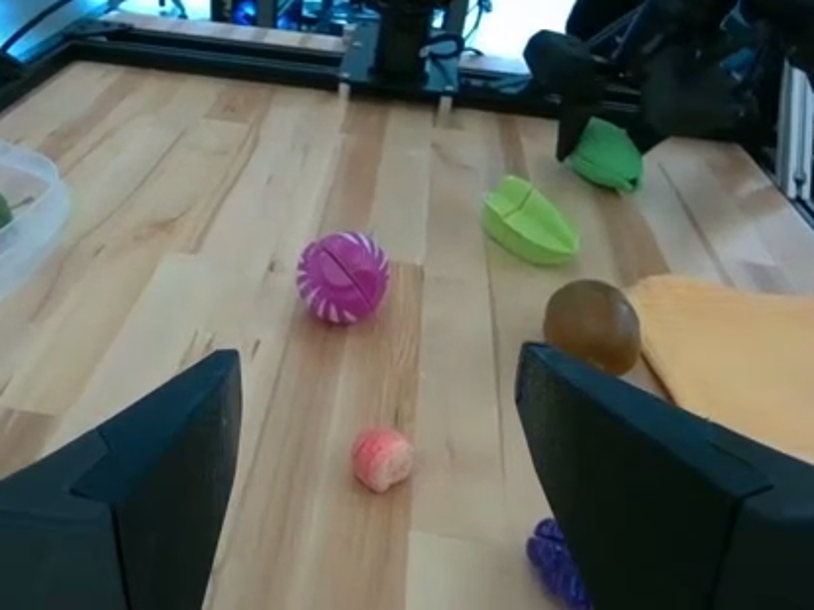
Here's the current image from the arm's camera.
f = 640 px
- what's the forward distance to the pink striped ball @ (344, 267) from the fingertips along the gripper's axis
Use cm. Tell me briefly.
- About 24.9cm.
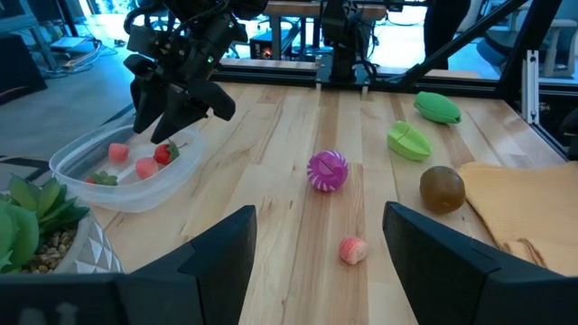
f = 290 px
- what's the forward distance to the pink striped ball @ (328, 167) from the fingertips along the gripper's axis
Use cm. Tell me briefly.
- About 25.9cm.
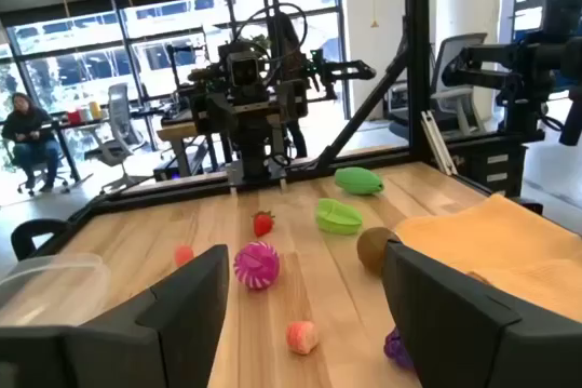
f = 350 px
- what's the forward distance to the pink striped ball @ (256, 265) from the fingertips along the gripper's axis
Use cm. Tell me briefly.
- About 25.4cm.
